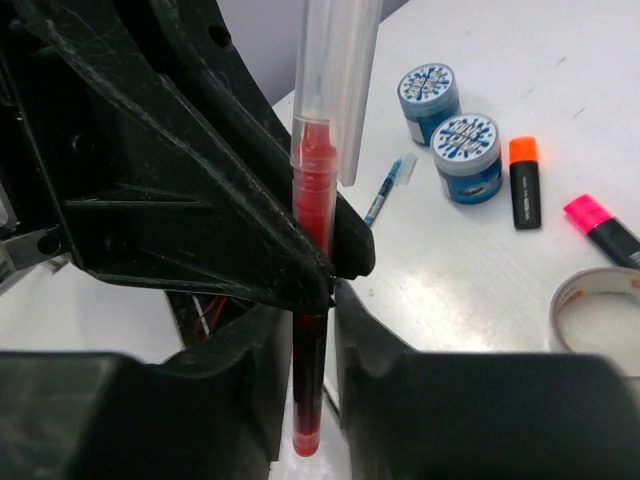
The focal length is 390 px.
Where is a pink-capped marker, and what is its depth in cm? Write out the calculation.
Pixel: (612, 237)
Endpoints: (596, 244), (617, 220)
Apparent size = sqrt((617 - 596)**2 + (244 - 220)**2) = 32 px
True size ~ 2.7 cm
Distance = focal length * true size / apparent size = 390 * 2.7 / 32 = 32.9 cm
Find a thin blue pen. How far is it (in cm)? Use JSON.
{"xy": [390, 180], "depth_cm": 47.0}
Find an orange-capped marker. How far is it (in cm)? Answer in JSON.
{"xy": [523, 152], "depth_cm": 40.2}
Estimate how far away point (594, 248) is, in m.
0.345
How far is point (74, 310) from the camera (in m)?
0.596
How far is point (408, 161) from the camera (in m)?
0.478
